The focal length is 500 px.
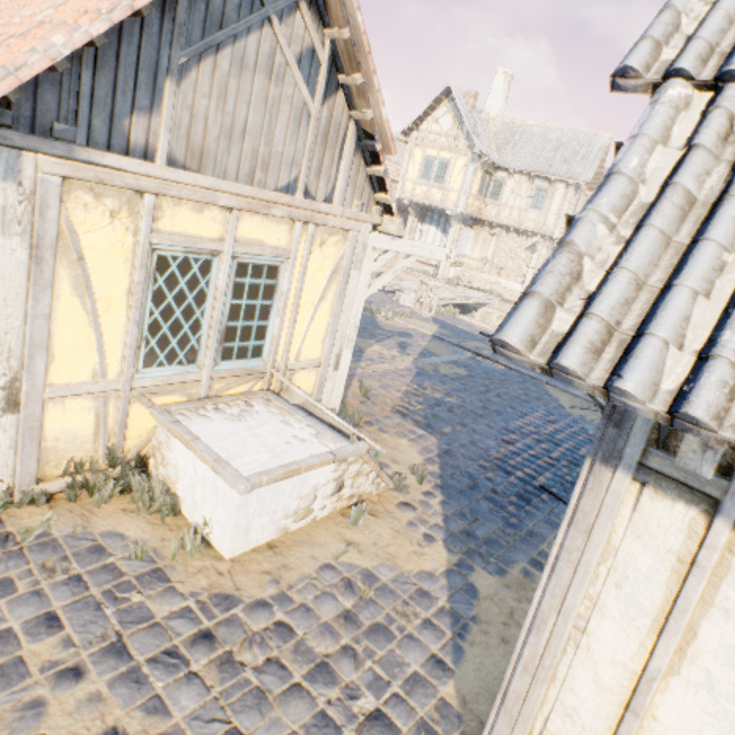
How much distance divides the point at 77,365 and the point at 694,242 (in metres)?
4.81

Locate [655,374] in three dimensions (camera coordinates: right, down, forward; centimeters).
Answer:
(78, 2, 131)

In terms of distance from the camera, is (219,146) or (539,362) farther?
(219,146)

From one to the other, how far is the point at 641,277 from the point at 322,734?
3.41 meters

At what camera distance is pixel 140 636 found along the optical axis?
148 inches

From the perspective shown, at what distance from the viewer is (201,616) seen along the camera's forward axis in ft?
13.2

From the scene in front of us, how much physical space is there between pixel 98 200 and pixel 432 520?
464 cm

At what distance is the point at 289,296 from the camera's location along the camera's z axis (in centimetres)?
613

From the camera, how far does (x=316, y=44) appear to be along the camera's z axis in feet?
16.5

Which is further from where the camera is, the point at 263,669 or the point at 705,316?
the point at 263,669

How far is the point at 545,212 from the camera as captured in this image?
26.5m

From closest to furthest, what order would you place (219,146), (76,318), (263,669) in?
(263,669), (76,318), (219,146)

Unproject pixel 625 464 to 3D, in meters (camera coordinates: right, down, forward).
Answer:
(1.23, 0.45, 2.35)

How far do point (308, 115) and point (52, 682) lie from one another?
5.25 m

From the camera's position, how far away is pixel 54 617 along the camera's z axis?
377 cm

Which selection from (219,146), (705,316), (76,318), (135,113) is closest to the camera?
(705,316)

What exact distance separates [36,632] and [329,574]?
217 centimetres

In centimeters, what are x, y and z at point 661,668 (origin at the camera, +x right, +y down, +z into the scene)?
(137, 139, 234)

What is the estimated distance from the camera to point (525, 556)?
5.60 m

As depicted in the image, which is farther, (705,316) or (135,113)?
(135,113)

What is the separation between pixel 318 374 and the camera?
7034 millimetres

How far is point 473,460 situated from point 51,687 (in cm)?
554

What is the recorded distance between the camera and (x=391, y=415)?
8.49 m
